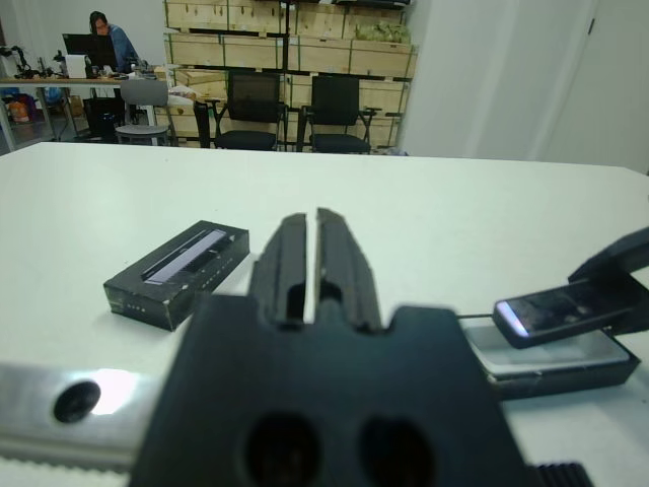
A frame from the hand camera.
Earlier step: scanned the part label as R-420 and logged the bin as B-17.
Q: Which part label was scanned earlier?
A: R-420
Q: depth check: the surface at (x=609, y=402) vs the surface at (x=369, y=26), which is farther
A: surface at (x=369, y=26)
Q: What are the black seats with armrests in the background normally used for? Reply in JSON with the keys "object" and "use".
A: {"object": "chair", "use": "sitting on"}
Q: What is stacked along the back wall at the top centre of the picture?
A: Light-coloured wooden crates are stacked there.
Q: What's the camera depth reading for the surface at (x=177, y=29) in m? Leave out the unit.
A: 1.98
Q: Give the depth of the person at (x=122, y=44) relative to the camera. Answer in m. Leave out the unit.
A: 2.65
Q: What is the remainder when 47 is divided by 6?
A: The remainder is 5.
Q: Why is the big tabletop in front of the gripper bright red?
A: The tabletop isn't red; it is white.
